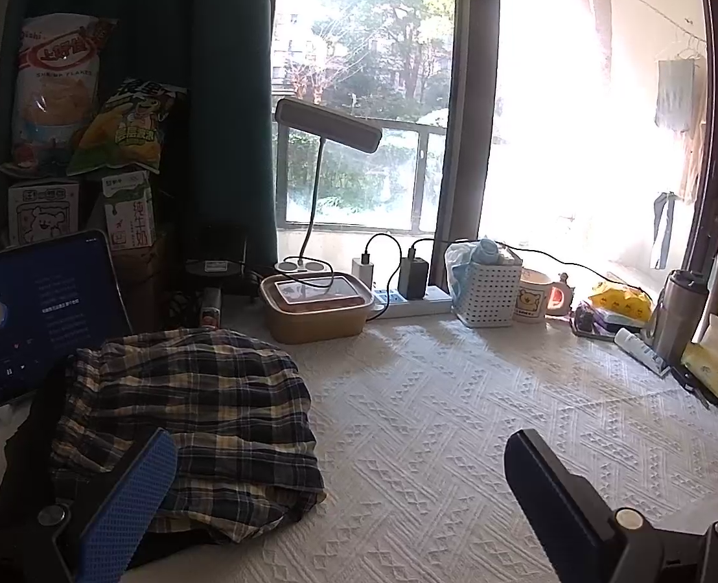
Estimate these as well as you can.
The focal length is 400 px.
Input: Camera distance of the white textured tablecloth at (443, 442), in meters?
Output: 0.396m
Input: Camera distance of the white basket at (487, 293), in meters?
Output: 0.646m
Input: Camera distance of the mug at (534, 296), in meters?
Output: 0.676m
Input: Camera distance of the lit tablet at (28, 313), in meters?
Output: 0.350m
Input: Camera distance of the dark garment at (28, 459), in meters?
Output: 0.229m
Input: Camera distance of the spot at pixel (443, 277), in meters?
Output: 0.791m
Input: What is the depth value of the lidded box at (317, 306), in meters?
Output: 0.565m
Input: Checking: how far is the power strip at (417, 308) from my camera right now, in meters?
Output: 0.692m
